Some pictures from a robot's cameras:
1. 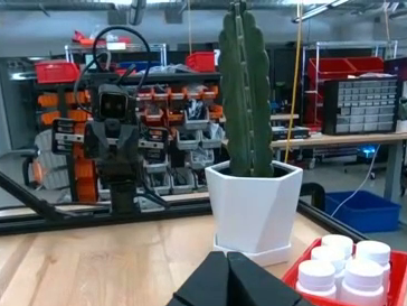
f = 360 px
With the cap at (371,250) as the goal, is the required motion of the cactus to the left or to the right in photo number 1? right
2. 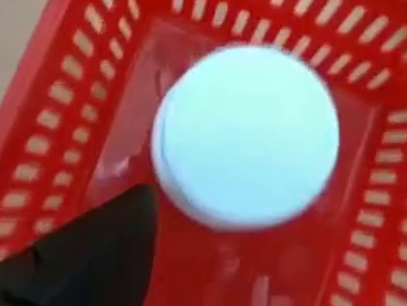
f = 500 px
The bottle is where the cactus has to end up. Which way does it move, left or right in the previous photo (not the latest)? right
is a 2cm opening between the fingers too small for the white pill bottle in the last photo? yes
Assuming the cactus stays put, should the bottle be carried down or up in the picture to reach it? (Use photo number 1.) up
